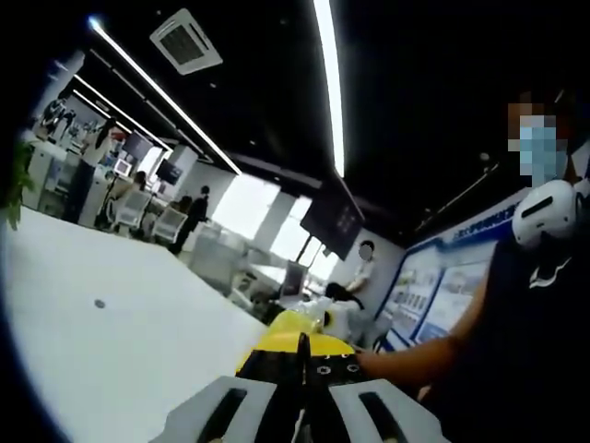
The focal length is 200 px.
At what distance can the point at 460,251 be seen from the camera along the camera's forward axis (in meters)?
1.836

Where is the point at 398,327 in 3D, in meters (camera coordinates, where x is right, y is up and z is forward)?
(1.441, -1.328, 2.550)

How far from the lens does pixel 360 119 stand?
2.016 meters

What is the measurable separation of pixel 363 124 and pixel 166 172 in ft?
10.814

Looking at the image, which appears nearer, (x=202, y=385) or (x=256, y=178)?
(x=202, y=385)

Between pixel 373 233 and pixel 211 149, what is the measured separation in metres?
5.251

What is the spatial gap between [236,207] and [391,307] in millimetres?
4736

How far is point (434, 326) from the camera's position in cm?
162.5

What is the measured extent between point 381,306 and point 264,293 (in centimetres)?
294.5

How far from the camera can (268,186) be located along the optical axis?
17.911ft

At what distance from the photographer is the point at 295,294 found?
3.954 feet

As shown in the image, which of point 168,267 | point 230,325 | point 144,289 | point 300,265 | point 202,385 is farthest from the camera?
point 300,265

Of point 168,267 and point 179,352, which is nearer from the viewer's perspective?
point 179,352

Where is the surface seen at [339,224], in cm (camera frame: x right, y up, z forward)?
(20.6, 9.4, 114.7)

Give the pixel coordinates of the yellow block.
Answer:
[291,323]

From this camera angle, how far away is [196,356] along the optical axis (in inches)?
16.09

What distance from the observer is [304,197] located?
531.1 centimetres

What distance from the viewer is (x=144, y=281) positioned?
56.4cm
